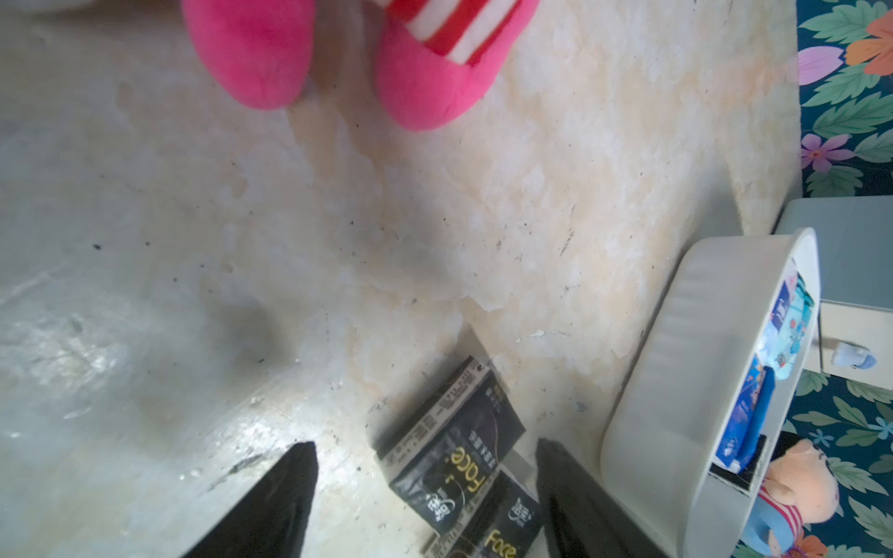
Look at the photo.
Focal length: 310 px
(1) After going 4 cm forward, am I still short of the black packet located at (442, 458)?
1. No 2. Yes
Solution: 1.
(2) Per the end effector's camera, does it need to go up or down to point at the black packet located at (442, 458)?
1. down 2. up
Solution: 1.
